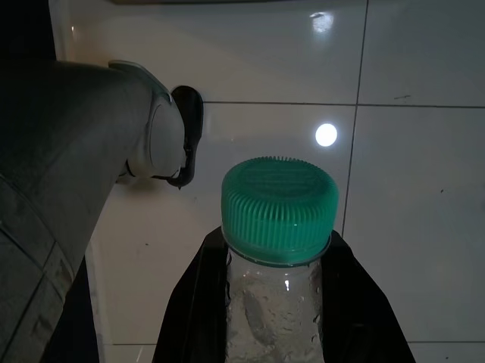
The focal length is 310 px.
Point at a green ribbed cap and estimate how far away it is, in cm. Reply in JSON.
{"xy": [278, 203], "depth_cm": 6.6}
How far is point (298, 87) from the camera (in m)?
0.587
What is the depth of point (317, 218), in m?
0.067
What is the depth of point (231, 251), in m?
0.075
